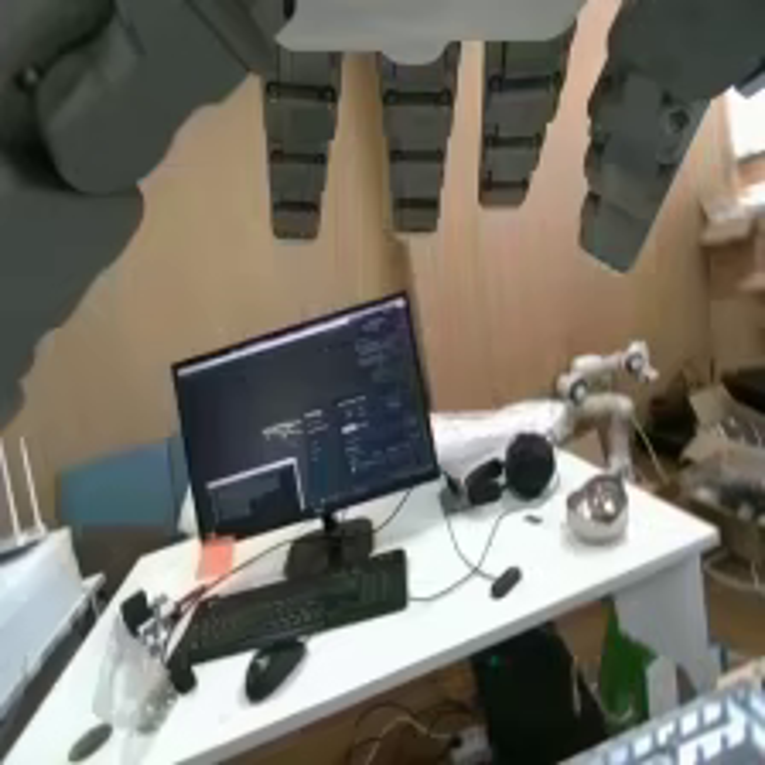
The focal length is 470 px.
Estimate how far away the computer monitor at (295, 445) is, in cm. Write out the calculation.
Real size ~ 53.4 cm
Edge pixels: (191, 466), (428, 419)
Size in pixels = sqrt((428 - 191)**2 + (466 - 419)**2) = 242 px
Distance = focal length * real size / size in pixels = 470 * 53.4 / 242 = 103.7 cm
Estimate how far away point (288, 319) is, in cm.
270.9
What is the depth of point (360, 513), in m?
1.198
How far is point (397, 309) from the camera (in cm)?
105.4
